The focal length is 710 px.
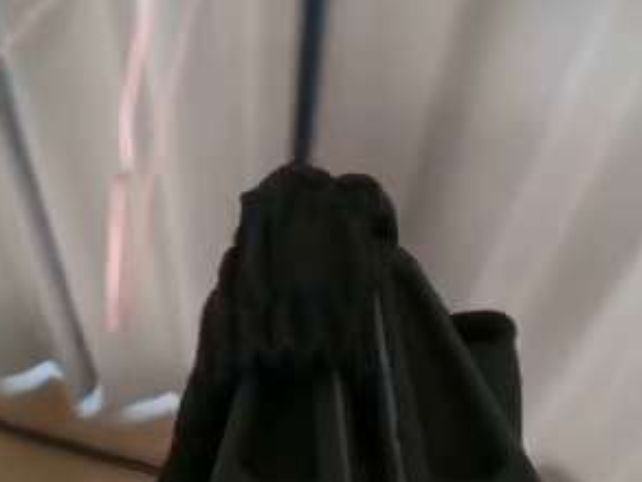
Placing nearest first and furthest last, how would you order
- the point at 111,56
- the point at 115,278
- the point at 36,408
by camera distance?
1. the point at 111,56
2. the point at 115,278
3. the point at 36,408

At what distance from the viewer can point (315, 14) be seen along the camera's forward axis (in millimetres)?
483

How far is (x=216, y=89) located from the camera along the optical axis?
843 millimetres

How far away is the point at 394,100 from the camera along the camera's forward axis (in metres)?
0.806

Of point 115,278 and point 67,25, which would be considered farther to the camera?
point 115,278

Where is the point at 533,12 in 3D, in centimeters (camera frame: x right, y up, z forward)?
(19.3, 20.7, 67.2)

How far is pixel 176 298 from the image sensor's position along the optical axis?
1.126 m

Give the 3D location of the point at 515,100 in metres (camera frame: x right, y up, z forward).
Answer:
(0.198, 0.142, 0.745)

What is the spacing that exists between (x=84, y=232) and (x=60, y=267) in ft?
0.366

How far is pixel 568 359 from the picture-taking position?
999 mm

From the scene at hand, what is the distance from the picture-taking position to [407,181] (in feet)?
3.032

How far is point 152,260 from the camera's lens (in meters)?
1.138

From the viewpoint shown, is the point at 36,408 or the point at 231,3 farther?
the point at 36,408

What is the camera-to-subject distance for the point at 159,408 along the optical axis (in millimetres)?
1483

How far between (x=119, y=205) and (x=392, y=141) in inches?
16.18

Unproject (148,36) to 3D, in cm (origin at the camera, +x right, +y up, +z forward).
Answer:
(-18.4, 21.7, 76.6)

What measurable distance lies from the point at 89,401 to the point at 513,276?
954mm

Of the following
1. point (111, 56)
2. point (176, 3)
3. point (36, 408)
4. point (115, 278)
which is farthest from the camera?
point (36, 408)

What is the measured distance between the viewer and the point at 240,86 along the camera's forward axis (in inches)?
33.35

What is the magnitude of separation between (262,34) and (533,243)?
415mm

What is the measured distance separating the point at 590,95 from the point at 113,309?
0.808 metres

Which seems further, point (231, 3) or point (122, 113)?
point (122, 113)

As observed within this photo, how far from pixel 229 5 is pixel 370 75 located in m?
0.162
